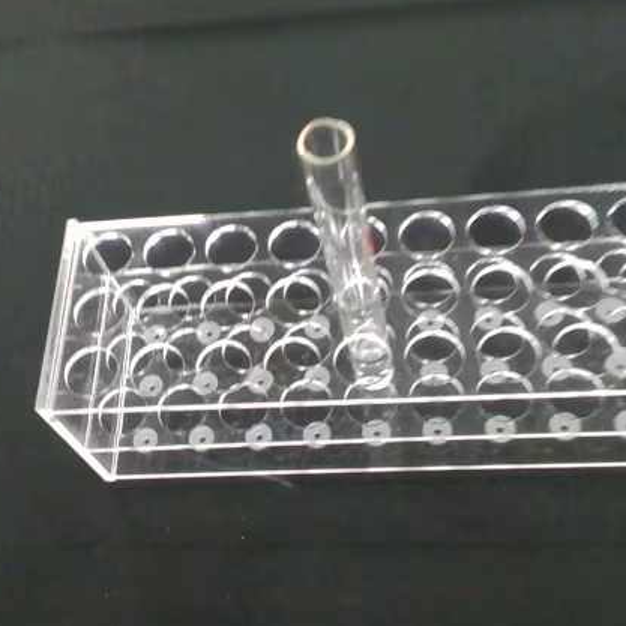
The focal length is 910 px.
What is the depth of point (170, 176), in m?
0.45
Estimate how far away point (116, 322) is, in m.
0.35
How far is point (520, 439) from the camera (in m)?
0.35
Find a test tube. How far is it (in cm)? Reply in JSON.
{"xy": [328, 141], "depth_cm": 26.2}
